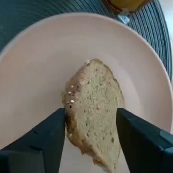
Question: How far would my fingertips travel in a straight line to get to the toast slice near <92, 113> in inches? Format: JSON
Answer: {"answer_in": 0.4}

